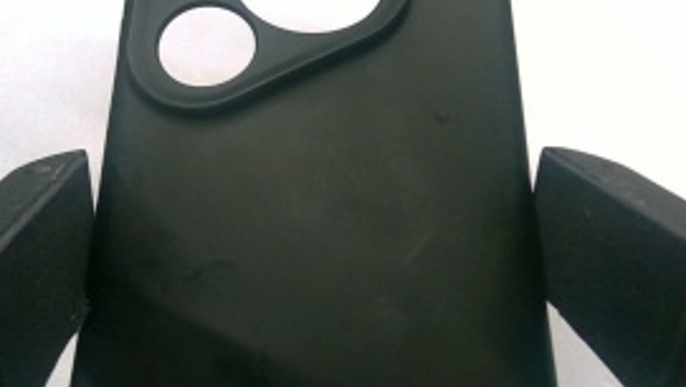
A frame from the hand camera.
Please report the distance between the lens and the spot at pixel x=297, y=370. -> about 0.086 m
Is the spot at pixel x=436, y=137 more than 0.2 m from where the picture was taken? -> nope
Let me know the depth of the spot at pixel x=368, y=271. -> about 0.093 m
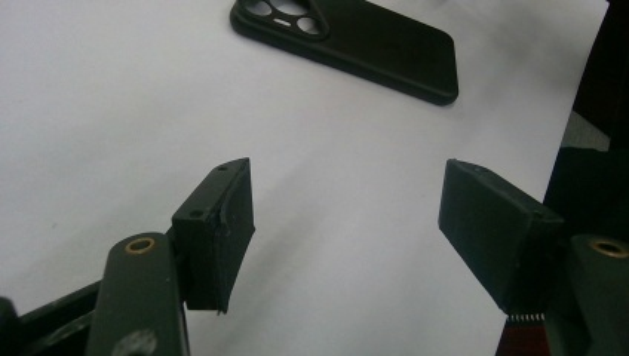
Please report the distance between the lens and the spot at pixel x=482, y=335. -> about 0.155 m
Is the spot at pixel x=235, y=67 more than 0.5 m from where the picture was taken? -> nope
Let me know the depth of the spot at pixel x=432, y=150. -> about 0.205 m
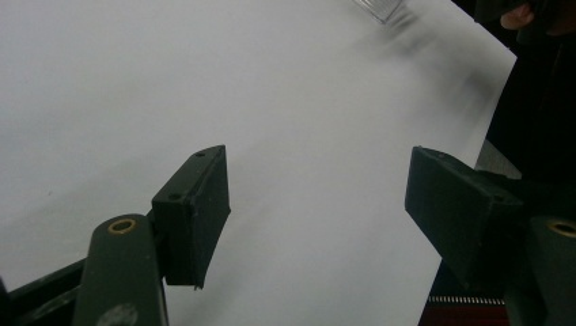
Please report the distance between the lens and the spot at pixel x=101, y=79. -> about 0.170 m
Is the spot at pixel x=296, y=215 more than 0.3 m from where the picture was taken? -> nope
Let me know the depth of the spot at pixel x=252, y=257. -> about 0.154 m
